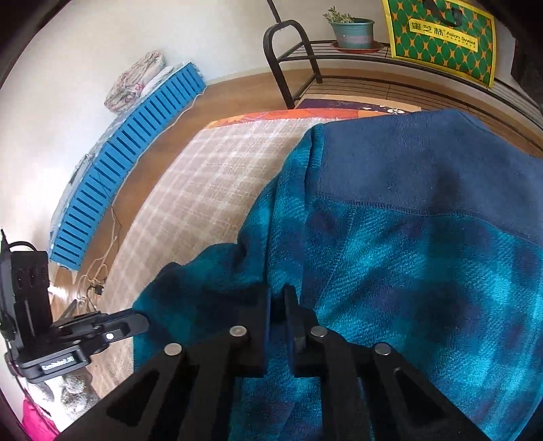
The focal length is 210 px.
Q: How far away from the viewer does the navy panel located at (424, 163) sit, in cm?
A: 13.3 centimetres.
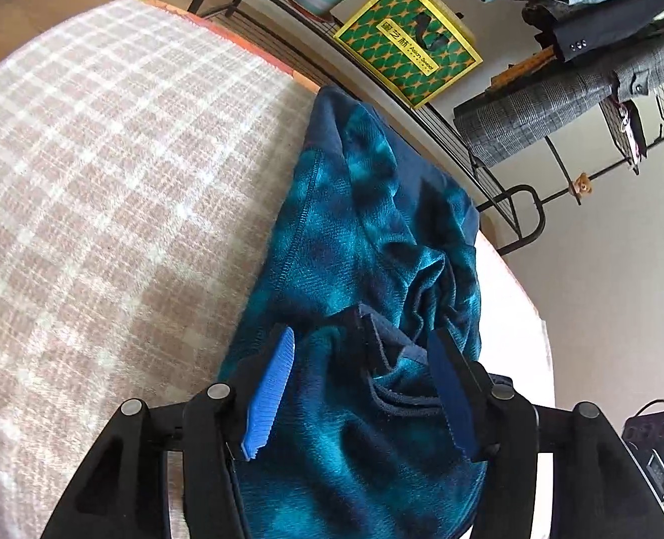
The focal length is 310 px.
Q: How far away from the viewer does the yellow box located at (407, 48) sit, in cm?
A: 67.9 centimetres.
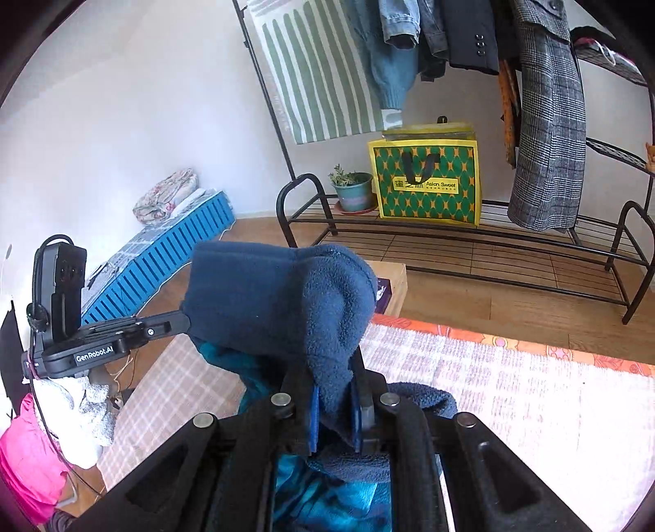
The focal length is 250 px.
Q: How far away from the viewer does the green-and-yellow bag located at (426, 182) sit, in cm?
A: 65.7 centimetres.
